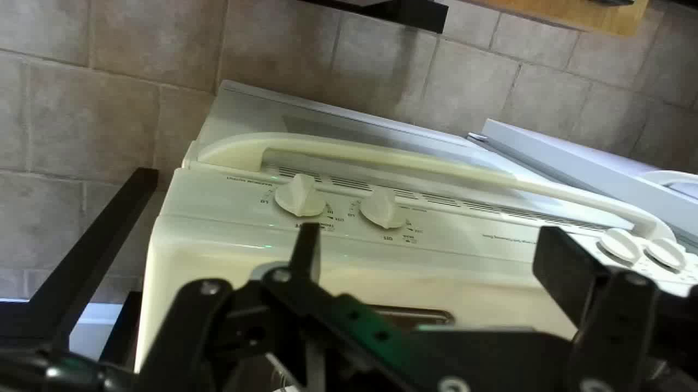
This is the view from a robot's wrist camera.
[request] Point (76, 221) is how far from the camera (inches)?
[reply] Point (76, 221) sits about 44.9 inches away.
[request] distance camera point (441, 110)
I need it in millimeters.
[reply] Looks like 1266 millimeters.
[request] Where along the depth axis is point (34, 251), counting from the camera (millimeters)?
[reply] Point (34, 251) sits about 1148 millimeters away.
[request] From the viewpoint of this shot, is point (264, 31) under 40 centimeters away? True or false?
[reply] False
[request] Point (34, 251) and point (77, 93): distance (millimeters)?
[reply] roughly 490 millimeters
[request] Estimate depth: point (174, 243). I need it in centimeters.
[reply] Roughly 30.8 centimeters from the viewpoint.
